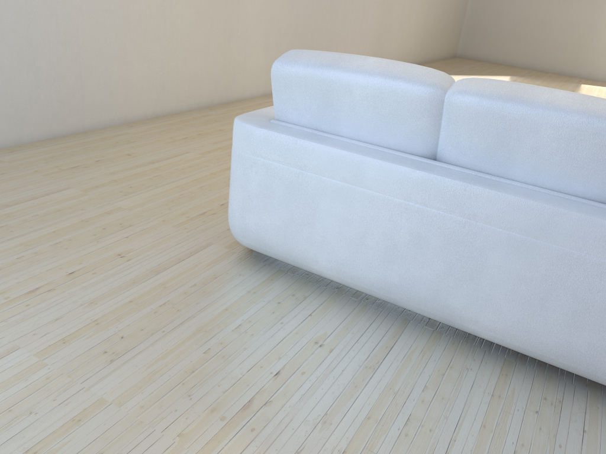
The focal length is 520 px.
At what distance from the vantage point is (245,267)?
2114mm

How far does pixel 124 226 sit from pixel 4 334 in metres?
0.81

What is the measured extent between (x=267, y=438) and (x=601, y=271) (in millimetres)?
1029

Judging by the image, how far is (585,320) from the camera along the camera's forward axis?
1540 millimetres

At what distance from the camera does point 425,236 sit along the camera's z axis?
171 cm

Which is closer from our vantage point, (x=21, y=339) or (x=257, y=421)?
(x=257, y=421)

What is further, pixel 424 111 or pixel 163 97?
pixel 163 97

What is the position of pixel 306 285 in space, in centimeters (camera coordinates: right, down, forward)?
(1, 23, 204)

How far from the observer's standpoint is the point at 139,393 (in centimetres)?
143

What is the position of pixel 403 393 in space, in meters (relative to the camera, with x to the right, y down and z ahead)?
(0.30, 0.49, 1.55)

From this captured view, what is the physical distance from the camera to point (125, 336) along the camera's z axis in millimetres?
1642

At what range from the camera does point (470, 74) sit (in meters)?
8.73

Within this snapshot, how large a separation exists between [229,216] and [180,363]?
0.74 metres

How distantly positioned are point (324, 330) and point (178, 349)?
19.2 inches

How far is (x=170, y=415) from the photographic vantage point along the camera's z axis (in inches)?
54.0

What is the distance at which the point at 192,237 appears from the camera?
229 centimetres

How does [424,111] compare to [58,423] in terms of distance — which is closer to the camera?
[58,423]

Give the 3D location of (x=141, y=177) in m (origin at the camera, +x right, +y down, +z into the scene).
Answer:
(-0.88, -0.27, 2.87)

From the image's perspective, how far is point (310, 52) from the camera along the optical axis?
74.0 inches

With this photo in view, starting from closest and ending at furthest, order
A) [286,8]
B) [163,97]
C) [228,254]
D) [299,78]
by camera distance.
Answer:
[299,78], [228,254], [163,97], [286,8]

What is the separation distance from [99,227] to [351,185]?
1.17 metres

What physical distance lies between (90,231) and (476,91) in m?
1.63

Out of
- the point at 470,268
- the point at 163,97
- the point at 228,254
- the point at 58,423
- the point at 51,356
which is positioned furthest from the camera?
the point at 163,97
